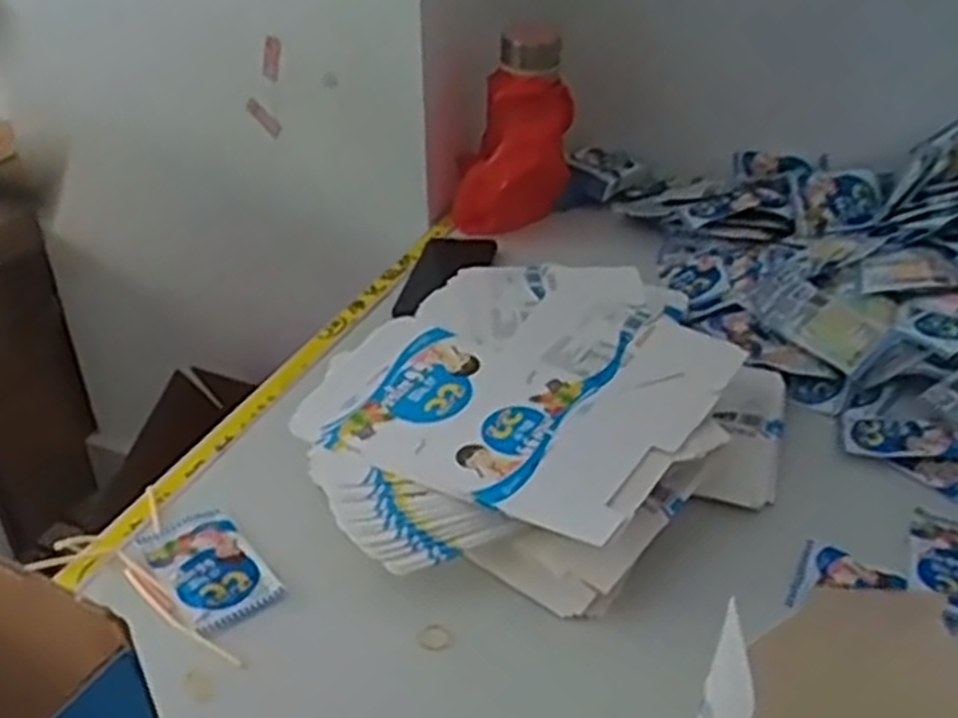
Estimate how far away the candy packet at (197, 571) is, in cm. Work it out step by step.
Edges: (172, 524), (243, 617)
Actual span ≈ 8.1 cm
Span in pixels = √((243 - 172)² + (617 - 524)²) = 117 px
Focal length ≈ 990 px
Depth = focal length · actual span / span in pixels = 990 · 8.1 / 117 = 68.5 cm
